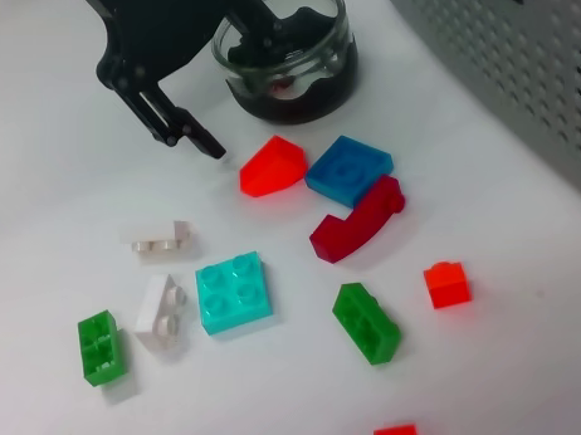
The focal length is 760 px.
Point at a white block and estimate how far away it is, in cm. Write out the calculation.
Location: (159, 318)
Endpoints: (152, 350), (169, 275)
Span in the image = sqrt((169 - 152)^2 + (350 - 275)^2) = 77 px
Actual span: about 3.5 cm
Depth = focal length * actual span / span in the image = 760 * 3.5 / 77 = 34.5 cm
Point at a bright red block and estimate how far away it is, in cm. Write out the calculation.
Location: (447, 280)
Endpoints: (442, 263), (452, 305)
Span in the image = sqrt((452 - 442)^2 + (305 - 263)^2) = 43 px
Actual span: about 1.8 cm
Depth = focal length * actual span / span in the image = 760 * 1.8 / 43 = 31.8 cm
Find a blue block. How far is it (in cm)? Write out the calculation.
Location: (346, 171)
Endpoints: (326, 195), (371, 147)
Span in the image = sqrt((371 - 326)^2 + (195 - 147)^2) = 66 px
Actual span: about 3.4 cm
Depth = focal length * actual span / span in the image = 760 * 3.4 / 66 = 39.2 cm
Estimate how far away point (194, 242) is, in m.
0.396
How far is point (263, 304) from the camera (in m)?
0.342
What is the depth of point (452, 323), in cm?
31.6
